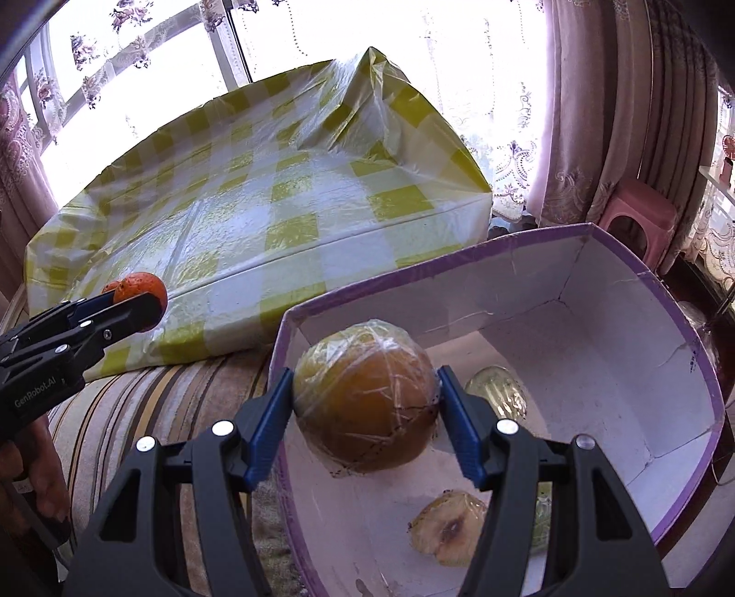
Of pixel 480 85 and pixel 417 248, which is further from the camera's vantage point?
pixel 480 85

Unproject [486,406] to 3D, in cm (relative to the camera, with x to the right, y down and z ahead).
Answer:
(4.1, 3.6, 8.7)

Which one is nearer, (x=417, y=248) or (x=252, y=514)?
(x=252, y=514)

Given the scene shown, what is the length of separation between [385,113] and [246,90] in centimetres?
46.7

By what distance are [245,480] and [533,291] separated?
0.299 metres

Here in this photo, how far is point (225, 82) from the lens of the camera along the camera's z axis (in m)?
0.527

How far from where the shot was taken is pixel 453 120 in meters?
0.753

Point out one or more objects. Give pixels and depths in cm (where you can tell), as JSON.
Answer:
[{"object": "wrapped fruit", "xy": [364, 397], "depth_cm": 8.9}, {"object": "box", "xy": [619, 348]}]

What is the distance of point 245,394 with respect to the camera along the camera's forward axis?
192 millimetres

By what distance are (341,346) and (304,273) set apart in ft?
0.464

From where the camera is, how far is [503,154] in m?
0.854

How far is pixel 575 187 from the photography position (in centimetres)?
74.6

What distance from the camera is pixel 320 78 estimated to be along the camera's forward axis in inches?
18.61

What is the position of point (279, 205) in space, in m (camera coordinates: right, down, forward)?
(-0.106, -0.117, 0.317)

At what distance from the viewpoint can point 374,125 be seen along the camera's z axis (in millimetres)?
330

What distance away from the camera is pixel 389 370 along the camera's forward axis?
94 millimetres

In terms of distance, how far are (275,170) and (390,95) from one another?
220mm

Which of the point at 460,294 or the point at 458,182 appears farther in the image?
the point at 458,182
